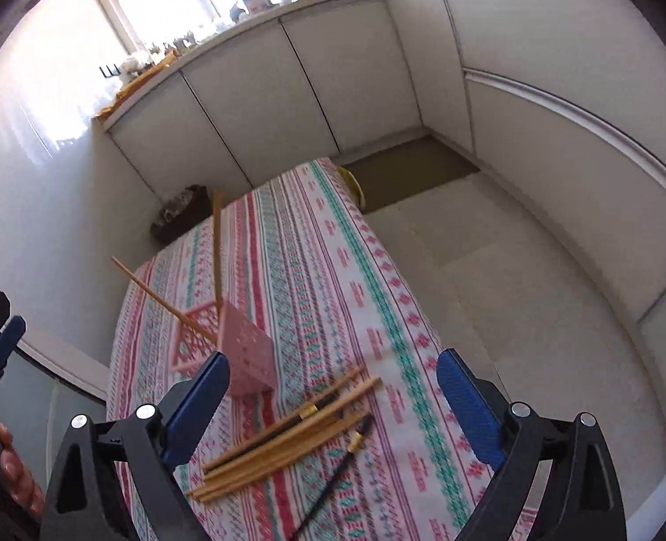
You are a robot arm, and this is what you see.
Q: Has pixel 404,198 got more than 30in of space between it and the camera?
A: yes
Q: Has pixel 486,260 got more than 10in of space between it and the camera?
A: yes
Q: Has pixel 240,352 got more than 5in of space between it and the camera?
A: yes
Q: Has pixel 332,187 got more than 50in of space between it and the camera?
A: no
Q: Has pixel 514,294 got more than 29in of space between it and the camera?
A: no
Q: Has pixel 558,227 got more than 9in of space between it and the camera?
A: yes
